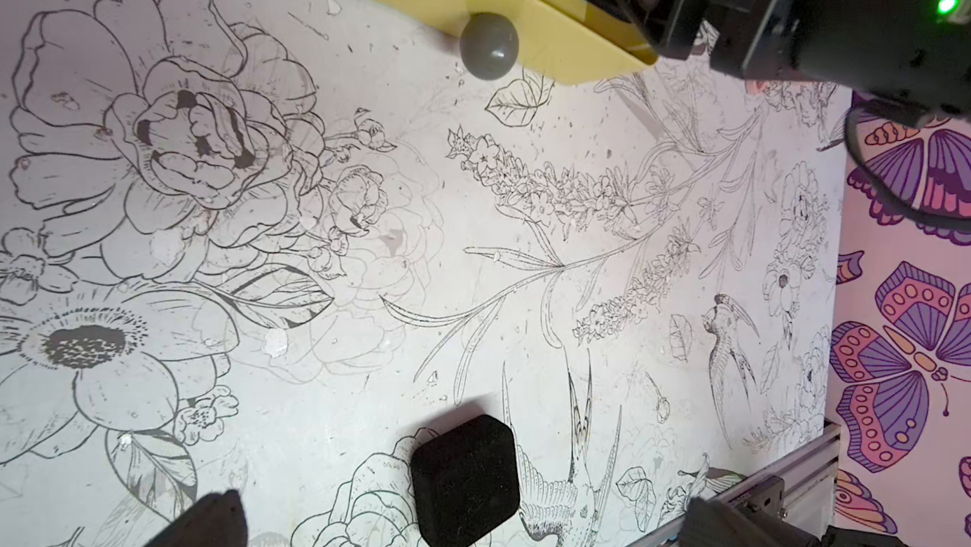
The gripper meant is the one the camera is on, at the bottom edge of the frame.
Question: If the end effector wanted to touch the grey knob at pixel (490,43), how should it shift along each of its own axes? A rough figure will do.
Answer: right 1 centimeter; up 7 centimeters; forward 17 centimeters

